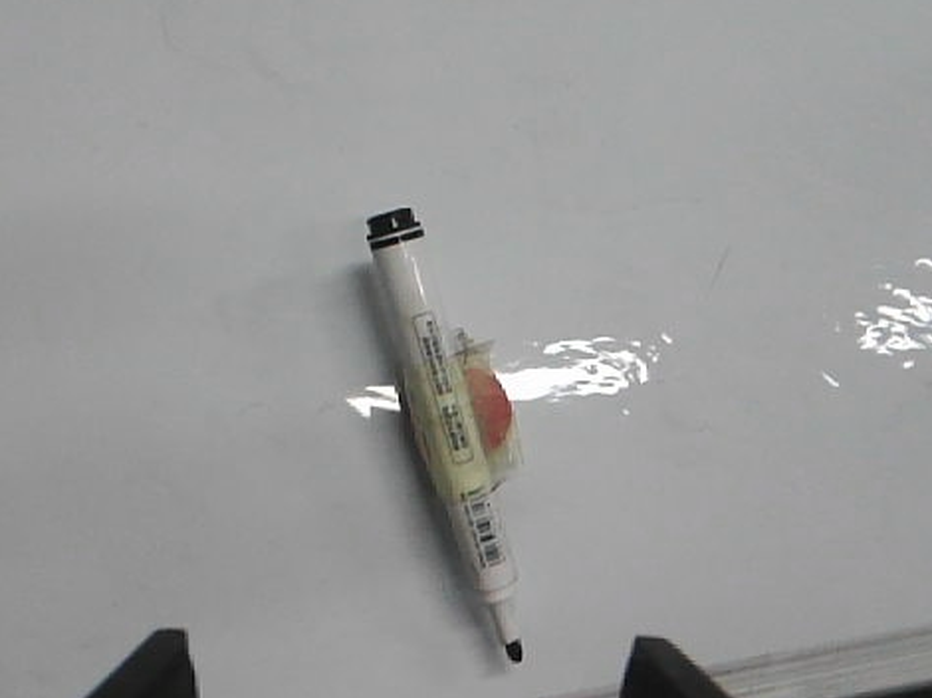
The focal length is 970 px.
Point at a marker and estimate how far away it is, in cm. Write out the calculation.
Pixel: (435, 395)
Edges: (397, 211), (488, 614)
Span in the image = sqrt((488 - 397)**2 + (614 - 211)**2) = 413 px
Actual span ~ 12.0 cm
Distance = focal length * actual span / span in the image = 970 * 12.0 / 413 = 28.2 cm
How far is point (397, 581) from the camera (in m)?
0.299
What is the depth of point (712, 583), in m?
0.312
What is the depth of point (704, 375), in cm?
30.3
